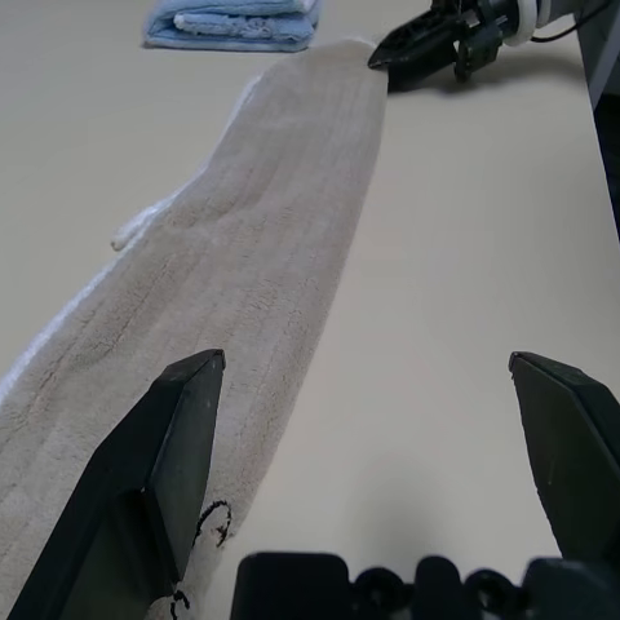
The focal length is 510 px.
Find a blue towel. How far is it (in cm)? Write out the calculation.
Location: (185, 25)
Endpoints: (145, 25), (314, 25)
Apparent span = 314 - 145 = 169 px
Real span ≈ 16.5 cm
Depth = focal length × real span / apparent span = 510 × 16.5 / 169 = 49.8 cm
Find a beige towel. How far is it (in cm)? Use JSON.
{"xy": [234, 270], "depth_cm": 29.0}
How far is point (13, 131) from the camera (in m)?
0.392
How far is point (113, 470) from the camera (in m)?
0.076
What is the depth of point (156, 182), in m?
0.350
